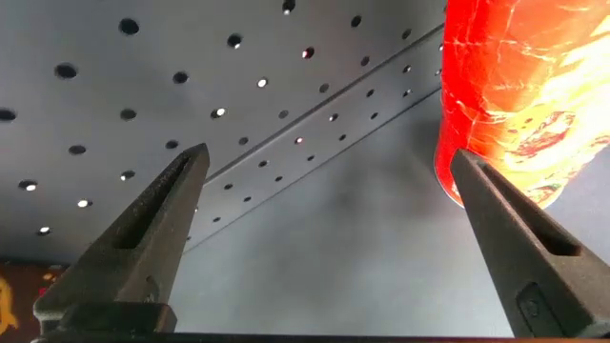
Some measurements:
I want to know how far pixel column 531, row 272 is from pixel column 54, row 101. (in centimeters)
Roughly 15.3 centimeters.
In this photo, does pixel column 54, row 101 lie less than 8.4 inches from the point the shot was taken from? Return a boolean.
true
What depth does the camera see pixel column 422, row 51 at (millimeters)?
Around 178 millimeters.
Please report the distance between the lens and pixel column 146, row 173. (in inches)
Approximately 5.8 inches.
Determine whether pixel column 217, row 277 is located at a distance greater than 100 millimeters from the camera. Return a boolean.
true
